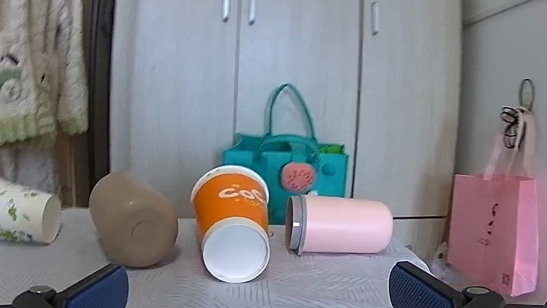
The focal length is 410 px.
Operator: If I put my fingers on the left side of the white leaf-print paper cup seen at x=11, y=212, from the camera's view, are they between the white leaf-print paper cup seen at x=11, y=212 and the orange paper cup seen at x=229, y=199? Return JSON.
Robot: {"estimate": "no"}
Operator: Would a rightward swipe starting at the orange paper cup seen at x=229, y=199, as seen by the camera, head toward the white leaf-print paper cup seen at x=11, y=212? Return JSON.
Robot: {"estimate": "no"}
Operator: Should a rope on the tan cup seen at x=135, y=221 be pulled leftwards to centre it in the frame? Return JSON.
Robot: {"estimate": "no"}
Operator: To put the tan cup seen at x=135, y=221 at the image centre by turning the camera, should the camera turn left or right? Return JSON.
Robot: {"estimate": "left"}
